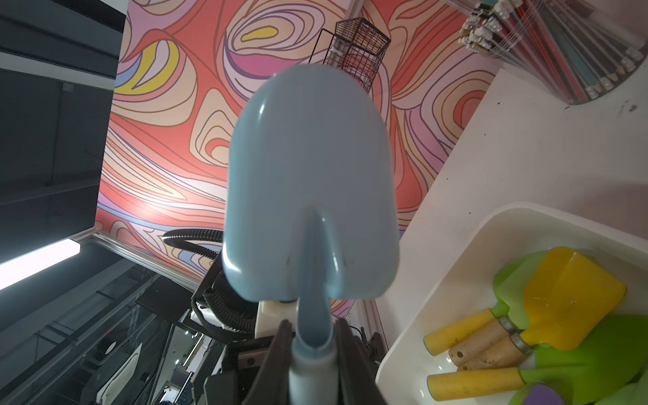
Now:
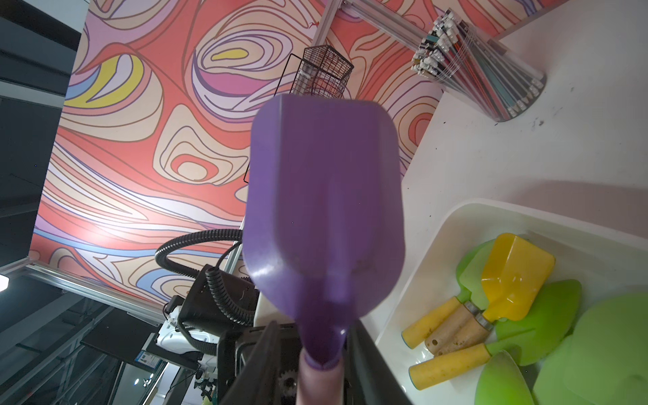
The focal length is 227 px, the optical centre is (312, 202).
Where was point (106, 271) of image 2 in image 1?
[154, 243]
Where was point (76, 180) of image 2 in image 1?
[127, 162]
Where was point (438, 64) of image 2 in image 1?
[494, 35]
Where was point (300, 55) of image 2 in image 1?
[332, 30]
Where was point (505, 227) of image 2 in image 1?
[562, 239]
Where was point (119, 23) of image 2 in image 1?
[156, 9]
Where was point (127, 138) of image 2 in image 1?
[167, 122]
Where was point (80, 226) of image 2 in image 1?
[132, 202]
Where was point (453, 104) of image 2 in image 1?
[511, 81]
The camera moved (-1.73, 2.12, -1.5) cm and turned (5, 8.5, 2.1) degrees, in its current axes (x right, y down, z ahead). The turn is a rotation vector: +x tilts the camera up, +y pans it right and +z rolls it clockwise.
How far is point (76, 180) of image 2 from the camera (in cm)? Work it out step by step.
Match in image 1: (127, 162)
Lens distortion: small
Without the rotation = (127, 162) rotated by (-5, -8.5, -2.1) degrees = (64, 186)
Parallax in x = 64 - 76 = -12 px
Pixels from centre = 64 - 312 = -248 px
Depth = (focal length * move right - pixels from centre * move ahead) / parallax = (227 * (-1.73) - (-248) * (-1.5)) / (-12) = (-392.71 - 372) / (-12) = -764.71 / (-12) = 63.7 cm
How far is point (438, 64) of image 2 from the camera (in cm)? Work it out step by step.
Match in image 1: (494, 35)
Lens distortion: small, but non-square pixels can throw off triangulation
Depth by eye ~ 35.0 cm
